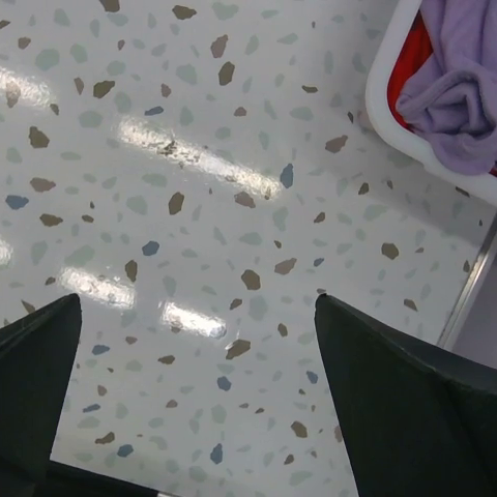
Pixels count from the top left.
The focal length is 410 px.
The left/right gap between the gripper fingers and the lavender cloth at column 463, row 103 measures 17.7 centimetres to the right.
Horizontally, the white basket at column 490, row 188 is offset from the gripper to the right.
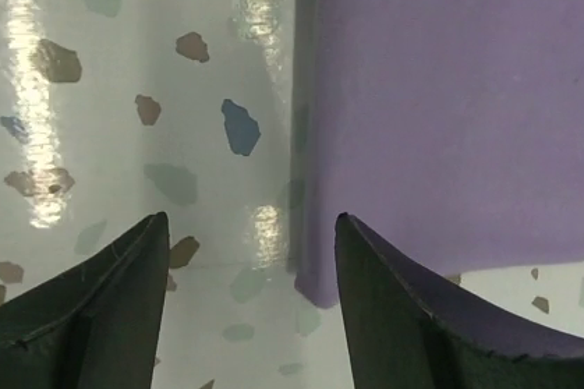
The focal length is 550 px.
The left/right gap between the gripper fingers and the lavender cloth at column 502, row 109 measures 8.9 centimetres to the right.
